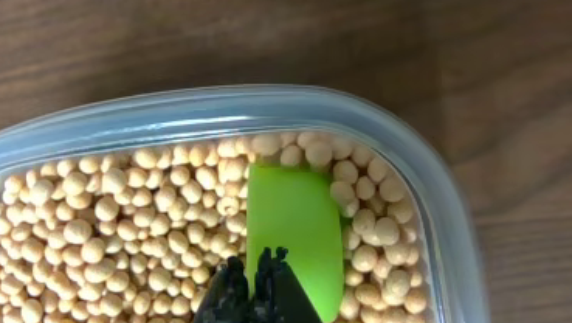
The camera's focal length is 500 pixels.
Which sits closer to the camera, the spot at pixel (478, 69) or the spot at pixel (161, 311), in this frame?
the spot at pixel (161, 311)

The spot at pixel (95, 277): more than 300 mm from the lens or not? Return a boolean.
false

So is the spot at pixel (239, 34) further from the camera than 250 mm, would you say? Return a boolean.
false

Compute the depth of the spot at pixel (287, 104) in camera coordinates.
126 mm

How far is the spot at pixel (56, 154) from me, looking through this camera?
139 mm

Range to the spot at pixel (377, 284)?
146 mm

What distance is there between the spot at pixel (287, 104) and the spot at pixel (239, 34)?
78 mm

